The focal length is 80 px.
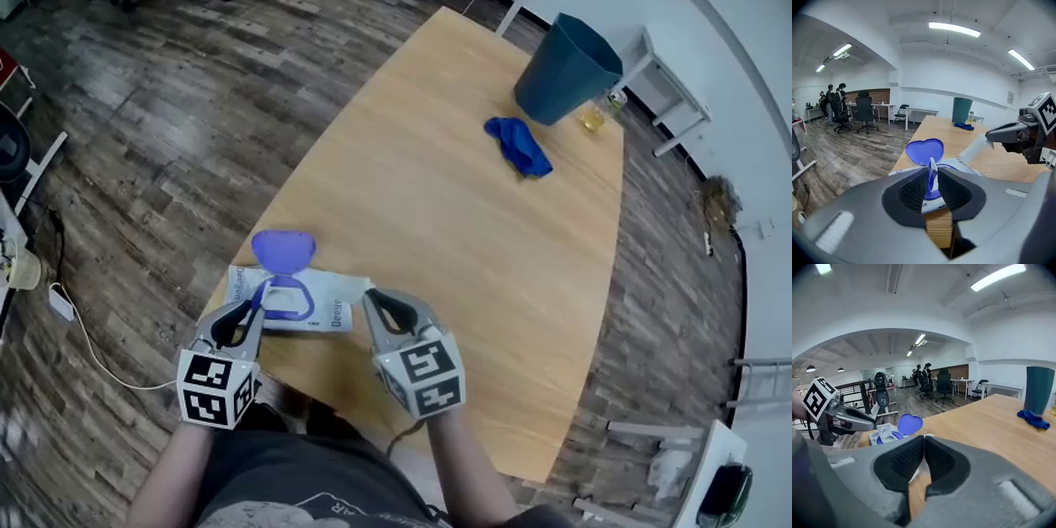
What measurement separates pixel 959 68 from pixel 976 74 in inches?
28.05

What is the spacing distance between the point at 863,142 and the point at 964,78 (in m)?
3.806

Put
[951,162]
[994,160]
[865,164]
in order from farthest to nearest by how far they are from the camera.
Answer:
[865,164] > [994,160] > [951,162]

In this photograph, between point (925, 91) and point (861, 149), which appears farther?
point (925, 91)

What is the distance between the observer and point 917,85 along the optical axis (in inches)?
107.86

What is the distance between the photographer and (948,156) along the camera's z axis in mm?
268

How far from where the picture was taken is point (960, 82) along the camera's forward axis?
2457mm

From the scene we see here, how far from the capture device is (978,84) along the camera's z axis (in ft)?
7.667

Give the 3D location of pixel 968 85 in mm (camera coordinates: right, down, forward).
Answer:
(1696, -1804, 2439)

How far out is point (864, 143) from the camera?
1558 millimetres

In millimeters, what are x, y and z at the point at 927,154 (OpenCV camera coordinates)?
(10, 59, 204)

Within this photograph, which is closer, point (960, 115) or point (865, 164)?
point (960, 115)

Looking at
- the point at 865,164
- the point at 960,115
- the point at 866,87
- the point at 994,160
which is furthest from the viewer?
the point at 866,87

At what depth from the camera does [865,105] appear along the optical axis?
2039 mm

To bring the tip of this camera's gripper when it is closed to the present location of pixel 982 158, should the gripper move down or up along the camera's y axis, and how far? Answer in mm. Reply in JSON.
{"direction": "down", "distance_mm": 62}

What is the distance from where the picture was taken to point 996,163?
0.223 m

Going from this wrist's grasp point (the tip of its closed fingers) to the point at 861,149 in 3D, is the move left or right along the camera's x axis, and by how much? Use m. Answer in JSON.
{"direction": "left", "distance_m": 1.280}

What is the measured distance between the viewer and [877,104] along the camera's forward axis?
9.136ft

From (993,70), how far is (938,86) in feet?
8.589

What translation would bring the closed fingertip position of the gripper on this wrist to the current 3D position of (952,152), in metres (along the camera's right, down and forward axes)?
(0.095, 0.034, 0.188)

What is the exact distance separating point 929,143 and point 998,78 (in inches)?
170.01

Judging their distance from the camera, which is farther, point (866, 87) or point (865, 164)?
point (866, 87)

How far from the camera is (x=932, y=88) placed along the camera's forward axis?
2.714 metres

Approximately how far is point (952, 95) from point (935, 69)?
1.197 meters

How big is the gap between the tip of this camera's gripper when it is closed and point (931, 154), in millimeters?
94

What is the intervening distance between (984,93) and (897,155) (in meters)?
3.679

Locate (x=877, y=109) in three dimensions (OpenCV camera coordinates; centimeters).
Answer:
(-213.4, -98.6, 328.1)
